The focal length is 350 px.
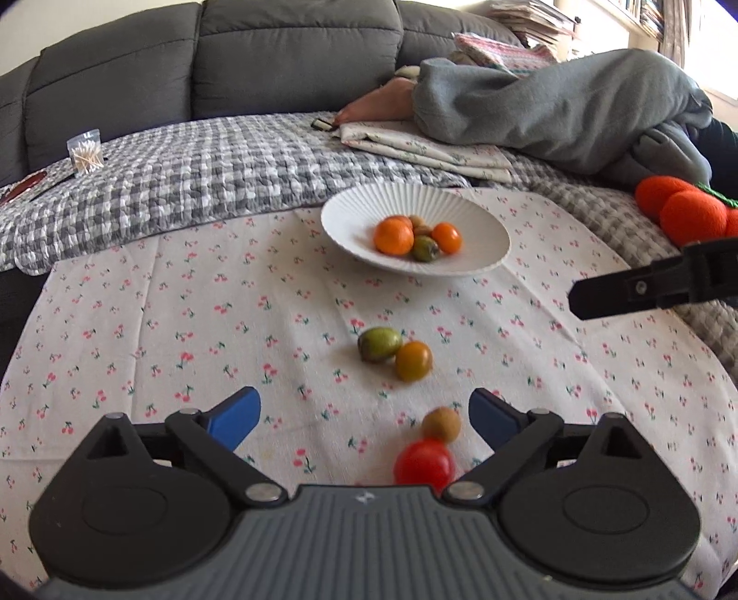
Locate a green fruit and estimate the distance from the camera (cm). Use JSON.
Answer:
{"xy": [379, 344], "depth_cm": 26.8}

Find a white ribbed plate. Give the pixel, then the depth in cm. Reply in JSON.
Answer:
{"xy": [479, 226], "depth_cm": 40.6}

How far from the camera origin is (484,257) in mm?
356

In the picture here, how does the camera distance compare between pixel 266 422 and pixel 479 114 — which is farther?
pixel 479 114

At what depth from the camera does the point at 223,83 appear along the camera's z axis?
0.721 metres

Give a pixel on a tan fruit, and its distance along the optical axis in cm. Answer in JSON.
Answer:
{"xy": [441, 423], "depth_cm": 21.2}

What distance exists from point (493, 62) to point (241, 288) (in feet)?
2.622

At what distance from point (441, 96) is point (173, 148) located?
510mm

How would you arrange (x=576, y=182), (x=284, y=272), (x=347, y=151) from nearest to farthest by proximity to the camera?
1. (x=284, y=272)
2. (x=347, y=151)
3. (x=576, y=182)

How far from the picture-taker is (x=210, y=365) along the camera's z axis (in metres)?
0.266

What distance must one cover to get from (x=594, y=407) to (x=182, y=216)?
522mm

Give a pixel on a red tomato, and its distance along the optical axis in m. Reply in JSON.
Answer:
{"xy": [424, 466], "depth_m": 0.186}

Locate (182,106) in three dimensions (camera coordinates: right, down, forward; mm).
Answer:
(-504, -563, 729)

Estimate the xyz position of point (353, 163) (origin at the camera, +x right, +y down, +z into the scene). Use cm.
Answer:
(-1.7, -22.6, 49.8)

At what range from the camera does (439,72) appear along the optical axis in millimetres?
520

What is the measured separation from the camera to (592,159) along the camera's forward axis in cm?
55.2

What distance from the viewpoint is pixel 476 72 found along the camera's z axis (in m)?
0.541

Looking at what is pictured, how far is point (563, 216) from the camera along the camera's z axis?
1.567ft

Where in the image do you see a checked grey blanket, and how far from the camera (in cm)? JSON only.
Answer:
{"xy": [193, 171], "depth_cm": 43.1}

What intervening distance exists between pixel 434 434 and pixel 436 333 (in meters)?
0.115

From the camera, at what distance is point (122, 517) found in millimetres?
42

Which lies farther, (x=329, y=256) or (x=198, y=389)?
(x=329, y=256)
